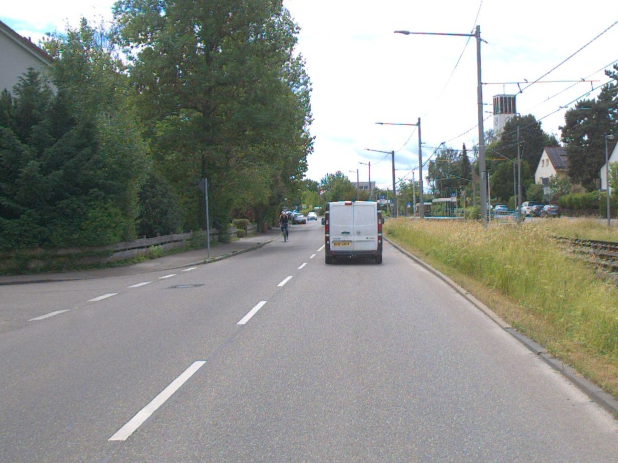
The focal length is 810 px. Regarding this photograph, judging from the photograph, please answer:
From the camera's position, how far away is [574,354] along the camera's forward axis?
830cm

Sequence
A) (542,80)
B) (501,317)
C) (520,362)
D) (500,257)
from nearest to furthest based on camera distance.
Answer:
(520,362), (501,317), (500,257), (542,80)

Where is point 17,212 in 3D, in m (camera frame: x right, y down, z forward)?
(-9.21, -0.58, 26.49)

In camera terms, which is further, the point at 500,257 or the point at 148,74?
the point at 148,74

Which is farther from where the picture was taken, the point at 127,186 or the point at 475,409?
the point at 127,186

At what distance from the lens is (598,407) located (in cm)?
637

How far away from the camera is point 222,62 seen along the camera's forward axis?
40.3 m

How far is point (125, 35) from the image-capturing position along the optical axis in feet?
142

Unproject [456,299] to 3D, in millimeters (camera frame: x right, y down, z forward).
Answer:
(2607, 1151, 14203)

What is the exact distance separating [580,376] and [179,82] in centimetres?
3458

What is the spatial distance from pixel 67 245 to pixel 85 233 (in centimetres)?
68

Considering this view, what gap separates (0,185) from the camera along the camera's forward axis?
26.5 metres

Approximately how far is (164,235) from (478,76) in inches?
588

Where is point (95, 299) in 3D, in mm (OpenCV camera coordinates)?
(-4400, 1336, 17193)

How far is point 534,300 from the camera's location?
12541 millimetres

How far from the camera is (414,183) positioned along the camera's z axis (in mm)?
77602

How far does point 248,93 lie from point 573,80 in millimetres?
16467

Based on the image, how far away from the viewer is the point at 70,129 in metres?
28.5

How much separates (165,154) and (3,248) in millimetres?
17032

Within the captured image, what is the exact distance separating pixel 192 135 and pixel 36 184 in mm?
15944

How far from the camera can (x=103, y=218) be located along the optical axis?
27.4 metres

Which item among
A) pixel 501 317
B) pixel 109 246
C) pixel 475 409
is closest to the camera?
pixel 475 409

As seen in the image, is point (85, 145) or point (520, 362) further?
point (85, 145)
